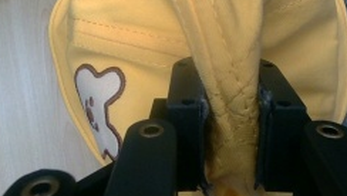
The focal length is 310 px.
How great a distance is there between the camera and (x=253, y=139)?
90mm

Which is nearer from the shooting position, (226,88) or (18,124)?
(226,88)

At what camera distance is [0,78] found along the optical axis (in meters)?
0.429

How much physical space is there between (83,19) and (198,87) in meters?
0.069

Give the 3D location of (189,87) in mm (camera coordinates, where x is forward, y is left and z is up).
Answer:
(87, -5, 3)

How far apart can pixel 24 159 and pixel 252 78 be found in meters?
0.391

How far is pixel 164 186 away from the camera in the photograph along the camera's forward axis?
0.057 meters

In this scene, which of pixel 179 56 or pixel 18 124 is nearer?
pixel 179 56

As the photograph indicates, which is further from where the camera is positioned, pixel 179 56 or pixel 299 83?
pixel 299 83

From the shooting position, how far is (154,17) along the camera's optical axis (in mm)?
116

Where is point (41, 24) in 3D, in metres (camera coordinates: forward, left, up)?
(0.452, 0.191, 0.107)

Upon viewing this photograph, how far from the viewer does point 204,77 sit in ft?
0.287

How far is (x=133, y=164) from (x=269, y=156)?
38 millimetres

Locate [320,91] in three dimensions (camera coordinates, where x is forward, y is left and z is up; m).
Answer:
(0.156, -0.076, 0.003)

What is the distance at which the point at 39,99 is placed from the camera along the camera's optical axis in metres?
0.427

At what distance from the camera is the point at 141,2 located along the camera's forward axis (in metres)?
0.116

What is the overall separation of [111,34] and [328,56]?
0.105 metres

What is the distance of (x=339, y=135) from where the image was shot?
70 mm

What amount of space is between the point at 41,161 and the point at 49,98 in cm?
8.1

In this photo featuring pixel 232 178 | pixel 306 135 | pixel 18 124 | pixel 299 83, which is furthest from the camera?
pixel 18 124

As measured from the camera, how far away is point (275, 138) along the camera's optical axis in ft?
0.260

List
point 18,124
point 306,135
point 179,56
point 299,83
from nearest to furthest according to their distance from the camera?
point 306,135 → point 179,56 → point 299,83 → point 18,124

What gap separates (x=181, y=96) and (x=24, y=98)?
39.7 centimetres
